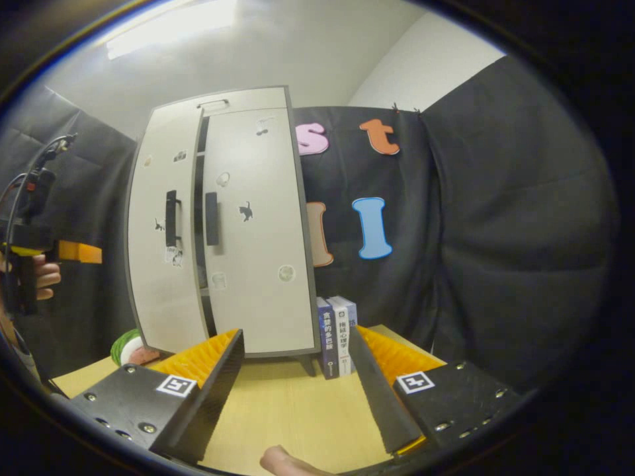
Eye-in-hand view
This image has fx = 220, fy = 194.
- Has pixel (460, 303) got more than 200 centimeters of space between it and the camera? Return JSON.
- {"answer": false}
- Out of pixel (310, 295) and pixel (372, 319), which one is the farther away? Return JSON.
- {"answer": "pixel (372, 319)"}
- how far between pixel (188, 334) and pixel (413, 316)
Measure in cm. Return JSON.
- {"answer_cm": 104.4}
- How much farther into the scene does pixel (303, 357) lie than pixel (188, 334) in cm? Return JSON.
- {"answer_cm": 12.9}
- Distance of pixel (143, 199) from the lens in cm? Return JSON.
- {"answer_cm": 41.7}
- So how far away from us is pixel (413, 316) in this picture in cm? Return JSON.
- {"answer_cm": 98.4}
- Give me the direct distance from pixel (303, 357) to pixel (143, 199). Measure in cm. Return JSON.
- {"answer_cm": 67.3}
